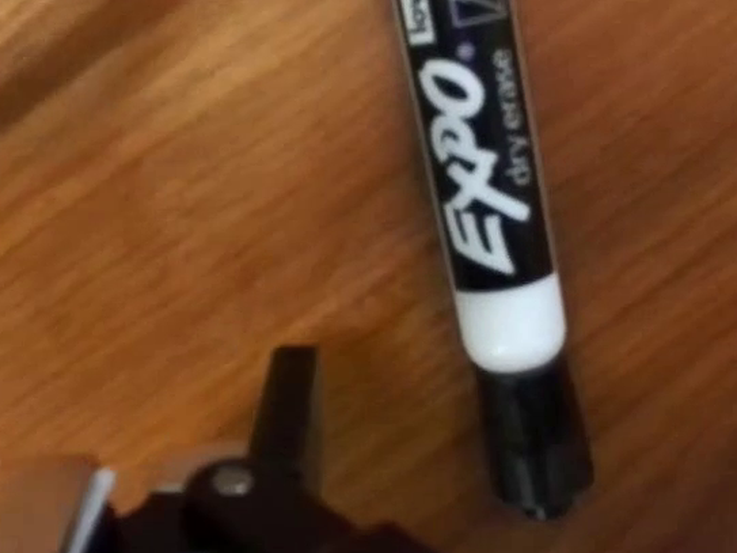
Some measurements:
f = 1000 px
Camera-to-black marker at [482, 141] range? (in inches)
5.7 in
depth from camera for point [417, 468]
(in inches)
6.7 in
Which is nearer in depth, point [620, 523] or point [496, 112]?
Point [496, 112]
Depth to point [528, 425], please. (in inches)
6.2 in
